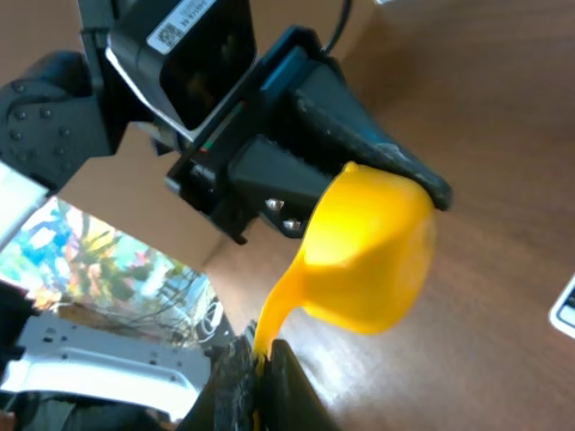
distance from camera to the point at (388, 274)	0.130 meters
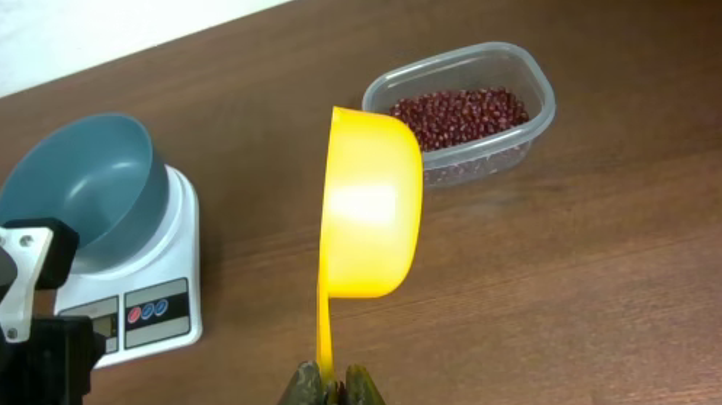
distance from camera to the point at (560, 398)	0.349 meters
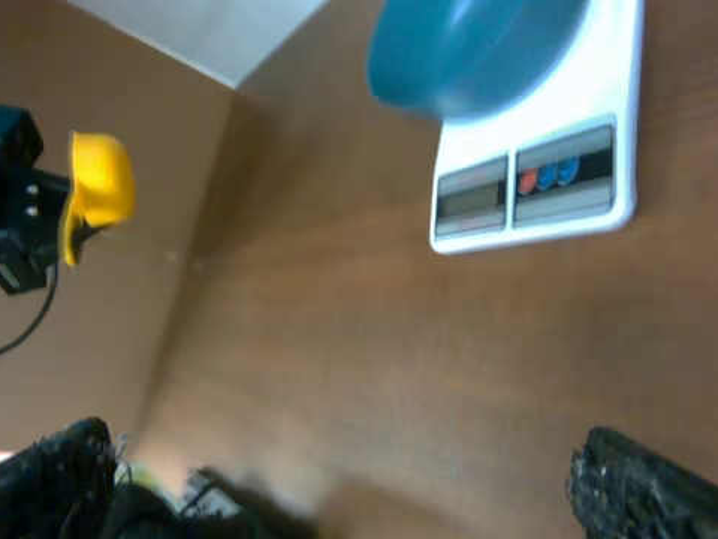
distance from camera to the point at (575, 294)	0.299 meters
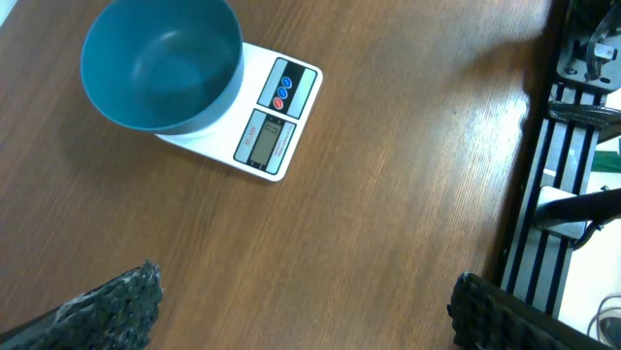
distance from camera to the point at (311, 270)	0.358 meters
